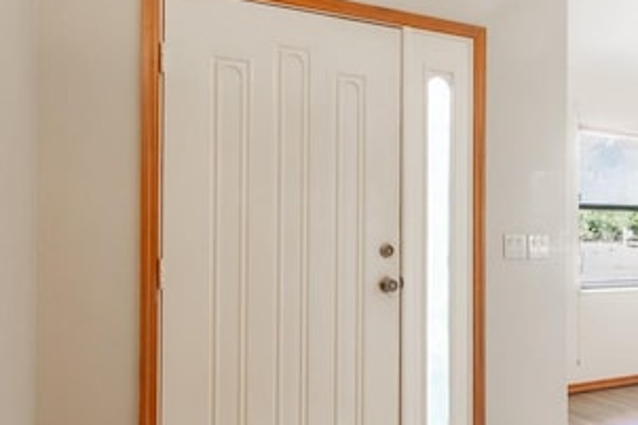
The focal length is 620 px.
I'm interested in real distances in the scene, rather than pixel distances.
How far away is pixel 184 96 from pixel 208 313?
781mm

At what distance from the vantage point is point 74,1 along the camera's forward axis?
2266 mm

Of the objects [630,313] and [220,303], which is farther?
[630,313]

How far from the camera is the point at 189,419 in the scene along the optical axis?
2278 millimetres

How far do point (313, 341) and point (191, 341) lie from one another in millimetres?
446

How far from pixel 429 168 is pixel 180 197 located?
3.31 feet

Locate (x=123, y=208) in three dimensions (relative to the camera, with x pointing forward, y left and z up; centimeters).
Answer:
(226, 64, 1)

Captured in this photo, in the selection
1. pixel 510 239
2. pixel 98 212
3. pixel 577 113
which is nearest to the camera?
pixel 98 212

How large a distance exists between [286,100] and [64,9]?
75 centimetres

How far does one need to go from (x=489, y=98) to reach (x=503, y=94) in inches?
3.4

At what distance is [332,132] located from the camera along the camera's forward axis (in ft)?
8.14

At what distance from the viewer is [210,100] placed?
2.37 metres

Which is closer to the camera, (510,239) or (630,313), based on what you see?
(510,239)

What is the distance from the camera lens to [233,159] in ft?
7.80

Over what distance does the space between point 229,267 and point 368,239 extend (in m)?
0.55

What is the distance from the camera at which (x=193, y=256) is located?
2.33 m

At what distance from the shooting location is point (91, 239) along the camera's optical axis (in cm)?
224

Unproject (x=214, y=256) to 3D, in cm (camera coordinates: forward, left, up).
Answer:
(234, 36, -17)

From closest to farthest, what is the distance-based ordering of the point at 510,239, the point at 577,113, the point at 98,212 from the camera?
the point at 98,212, the point at 510,239, the point at 577,113

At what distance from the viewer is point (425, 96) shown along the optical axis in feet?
8.59

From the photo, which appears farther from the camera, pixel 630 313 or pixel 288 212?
pixel 630 313

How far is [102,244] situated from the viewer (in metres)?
2.24

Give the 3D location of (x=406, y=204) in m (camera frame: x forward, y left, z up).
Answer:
(2.56, -0.37, 0.03)
